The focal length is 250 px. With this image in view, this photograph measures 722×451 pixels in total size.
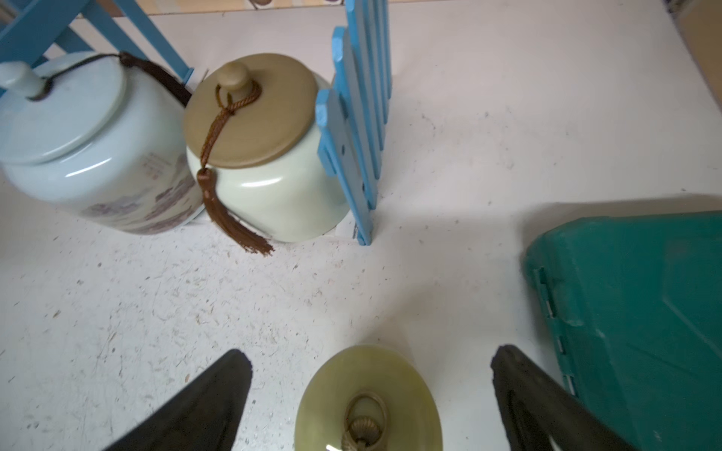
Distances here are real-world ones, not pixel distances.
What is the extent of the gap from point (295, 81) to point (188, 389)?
0.555ft

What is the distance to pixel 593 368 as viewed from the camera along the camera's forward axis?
165 millimetres

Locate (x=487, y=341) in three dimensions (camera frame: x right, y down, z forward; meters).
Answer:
(0.104, 0.098, 0.219)

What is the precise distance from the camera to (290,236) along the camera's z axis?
233mm

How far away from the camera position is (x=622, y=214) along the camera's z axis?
0.812ft

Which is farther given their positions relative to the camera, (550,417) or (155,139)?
(155,139)

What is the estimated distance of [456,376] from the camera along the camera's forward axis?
0.694 feet

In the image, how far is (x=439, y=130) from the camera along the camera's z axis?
0.997 ft

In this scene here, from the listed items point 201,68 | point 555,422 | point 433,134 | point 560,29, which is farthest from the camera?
point 201,68

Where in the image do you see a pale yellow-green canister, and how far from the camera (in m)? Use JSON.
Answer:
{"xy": [367, 398], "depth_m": 0.134}

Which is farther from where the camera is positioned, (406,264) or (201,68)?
(201,68)

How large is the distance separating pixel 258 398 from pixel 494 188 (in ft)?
0.964

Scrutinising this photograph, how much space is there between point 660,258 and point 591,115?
18.6cm

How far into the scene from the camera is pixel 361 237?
0.246 meters

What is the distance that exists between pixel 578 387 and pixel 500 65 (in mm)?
339

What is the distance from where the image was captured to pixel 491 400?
203 mm

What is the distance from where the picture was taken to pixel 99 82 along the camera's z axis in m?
0.181

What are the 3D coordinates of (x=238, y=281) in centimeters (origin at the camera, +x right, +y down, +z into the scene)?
(-13.3, 5.9, 26.0)
